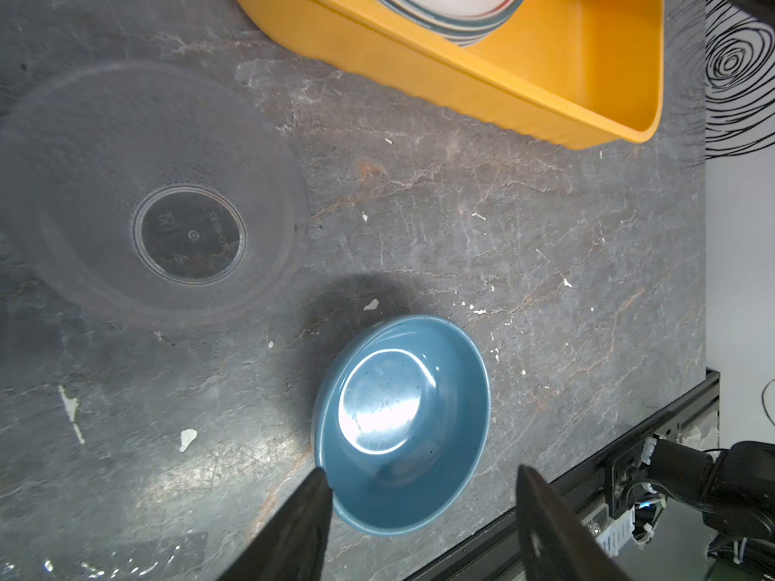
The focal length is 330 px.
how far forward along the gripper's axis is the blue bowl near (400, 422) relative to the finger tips Approximately 10.4 cm.
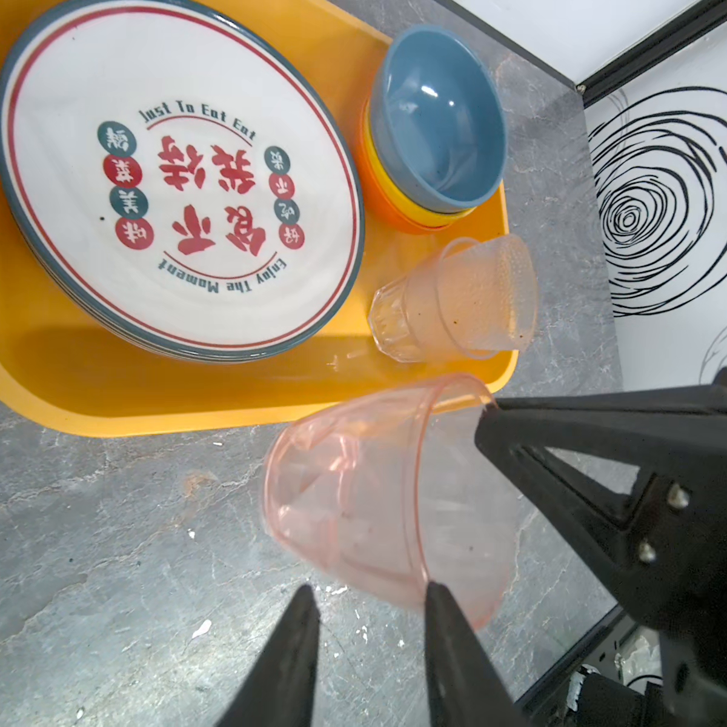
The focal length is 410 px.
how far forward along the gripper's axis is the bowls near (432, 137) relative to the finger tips Approximately 30.3 cm.
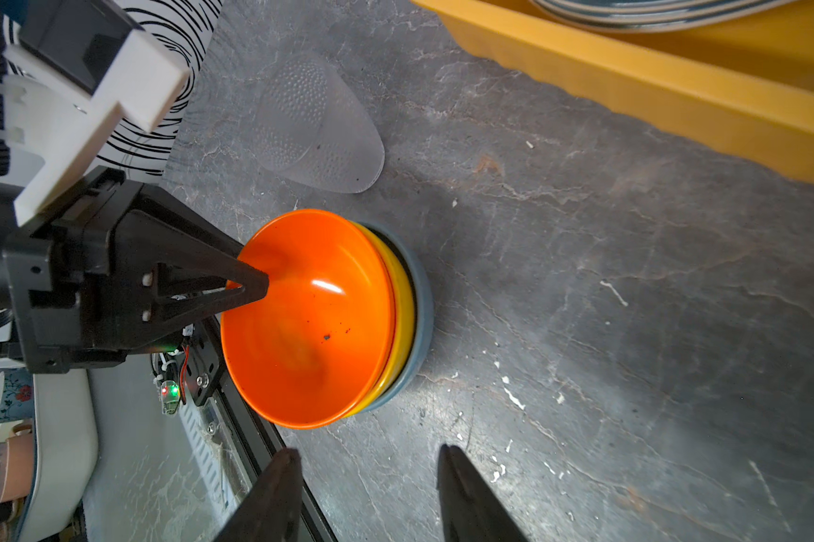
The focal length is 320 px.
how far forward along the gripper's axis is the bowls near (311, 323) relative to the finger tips Approximately 12.3 cm.
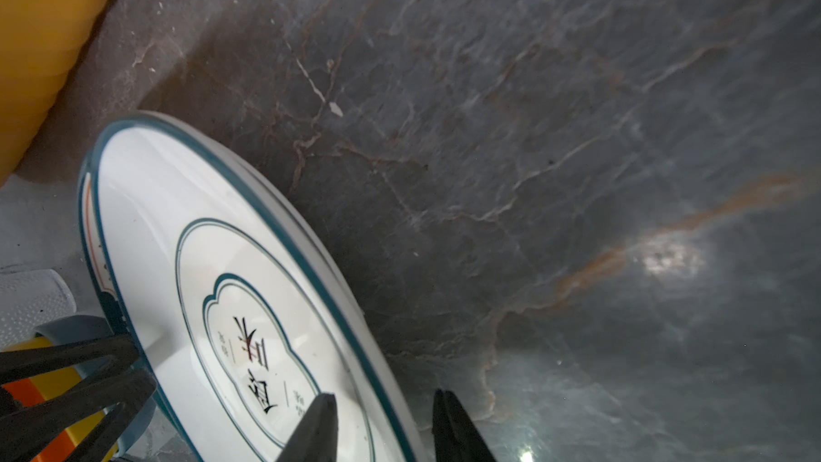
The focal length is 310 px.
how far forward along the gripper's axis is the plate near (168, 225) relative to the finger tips Approximately 6.6 cm.
